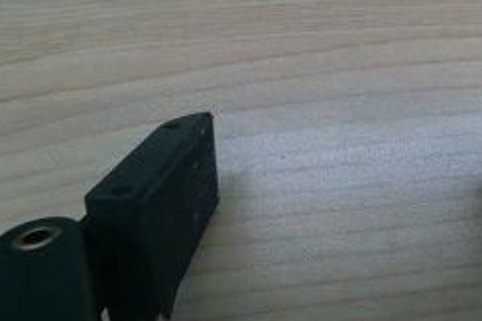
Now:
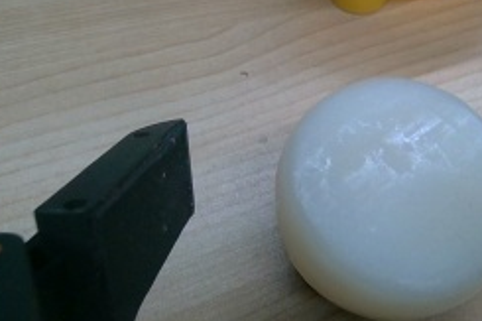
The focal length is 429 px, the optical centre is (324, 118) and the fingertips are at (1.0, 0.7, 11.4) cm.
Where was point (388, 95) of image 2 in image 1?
out of view
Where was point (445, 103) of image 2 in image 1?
out of view
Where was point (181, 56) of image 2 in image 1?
out of view
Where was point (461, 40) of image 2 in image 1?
out of view
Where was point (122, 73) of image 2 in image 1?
[446, 59]
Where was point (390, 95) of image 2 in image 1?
out of view
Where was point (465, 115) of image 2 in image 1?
out of view
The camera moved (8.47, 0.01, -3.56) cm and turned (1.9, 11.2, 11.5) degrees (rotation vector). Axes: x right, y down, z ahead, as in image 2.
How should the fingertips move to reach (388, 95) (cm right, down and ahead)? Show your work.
Match in image 1: out of view, so can't triangulate
Depth by eye ≈ 12.0 cm
Right of the camera = (x - centre x) * depth / focal length = (388 - 324) * 12.0 / 429 = 1.8 cm
Down from the camera = (y - centre y) * depth / focal length = (95 - 118) * 12.0 / 429 = -0.6 cm
From the fingertips = (right, down, depth) - fingertips = (1.8, -0.6, 12.0) - (1.0, 0.7, 11.4) = (0.8, -1.3, 0.6) cm
Is that point where the fingertips would close? maybe
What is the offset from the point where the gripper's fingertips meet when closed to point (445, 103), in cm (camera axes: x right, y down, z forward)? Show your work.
Match in image 1: out of view, so can't triangulate
Depth by eye ≈ 12.1 cm
Right of the camera = (x - centre x) * depth / focal length = (445 - 324) * 12.1 / 429 = 3.4 cm
Down from the camera = (y - centre y) * depth / focal length = (103 - 118) * 12.1 / 429 = -0.4 cm
From the fingertips = (right, down, depth) - fingertips = (3.4, -0.4, 12.1) - (1.0, 0.7, 11.4) = (2.4, -1.1, 0.7) cm
Is that point where the fingertips would close? maybe
